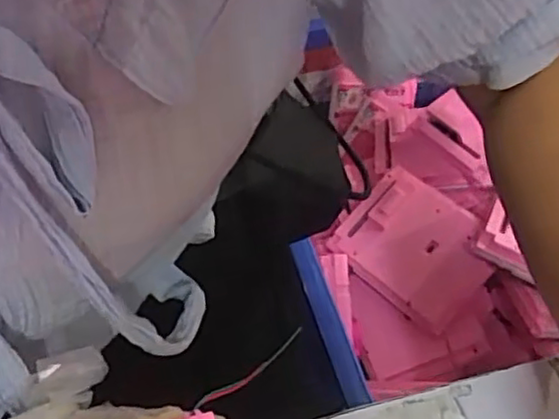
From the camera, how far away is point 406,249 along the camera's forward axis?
0.759 m

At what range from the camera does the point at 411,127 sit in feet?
2.755

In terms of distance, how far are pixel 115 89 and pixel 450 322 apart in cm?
60.0

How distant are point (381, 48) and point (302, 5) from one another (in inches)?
1.49

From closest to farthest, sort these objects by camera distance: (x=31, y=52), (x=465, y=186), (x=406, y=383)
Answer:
1. (x=31, y=52)
2. (x=406, y=383)
3. (x=465, y=186)

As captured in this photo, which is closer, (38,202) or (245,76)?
(38,202)

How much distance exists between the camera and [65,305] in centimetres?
29.4

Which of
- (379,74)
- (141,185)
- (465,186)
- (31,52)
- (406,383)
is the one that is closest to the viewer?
(31,52)

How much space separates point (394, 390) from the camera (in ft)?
2.370

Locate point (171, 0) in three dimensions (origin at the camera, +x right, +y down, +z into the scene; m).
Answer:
(-0.037, -0.072, 0.227)

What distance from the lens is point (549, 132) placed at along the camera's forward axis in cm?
29.5

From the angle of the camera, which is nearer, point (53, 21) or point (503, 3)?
point (53, 21)

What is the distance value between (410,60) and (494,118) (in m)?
0.070

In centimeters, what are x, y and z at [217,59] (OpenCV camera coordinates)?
(-2.5, -5.9, 26.2)

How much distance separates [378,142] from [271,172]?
1.457 feet

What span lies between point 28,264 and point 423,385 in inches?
21.66

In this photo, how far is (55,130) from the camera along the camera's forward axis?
229 millimetres

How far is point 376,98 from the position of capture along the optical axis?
91.7cm

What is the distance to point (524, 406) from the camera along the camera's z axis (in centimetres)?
31.2

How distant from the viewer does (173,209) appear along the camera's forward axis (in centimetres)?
28.8

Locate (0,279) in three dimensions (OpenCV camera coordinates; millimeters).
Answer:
(-110, 28, 255)

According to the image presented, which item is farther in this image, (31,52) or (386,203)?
(386,203)
